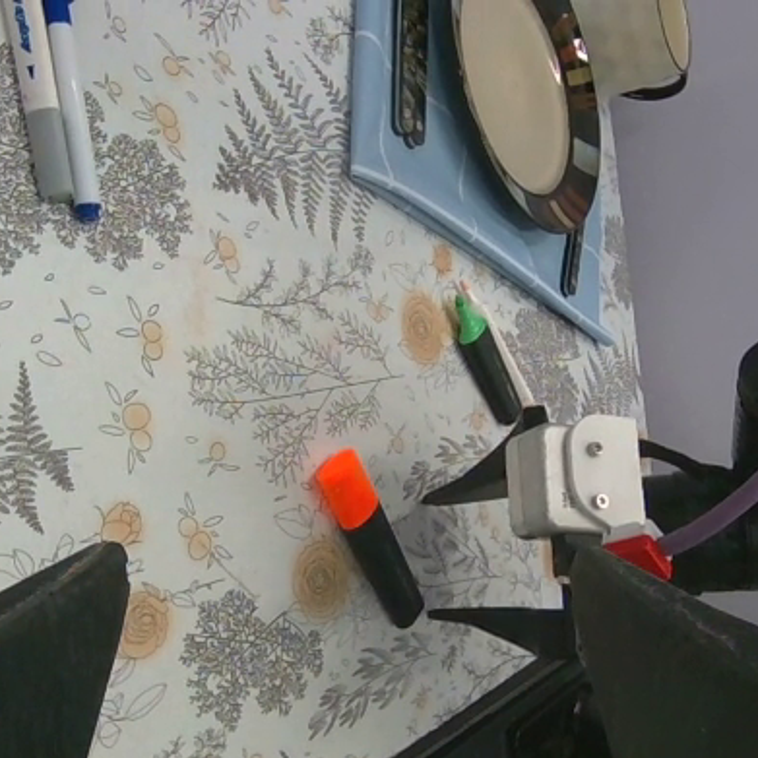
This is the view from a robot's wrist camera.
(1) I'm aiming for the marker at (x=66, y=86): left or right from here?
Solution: left
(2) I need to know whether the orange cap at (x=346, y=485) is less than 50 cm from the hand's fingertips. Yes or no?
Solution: yes
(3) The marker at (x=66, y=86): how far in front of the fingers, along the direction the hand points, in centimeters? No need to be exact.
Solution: 21 cm
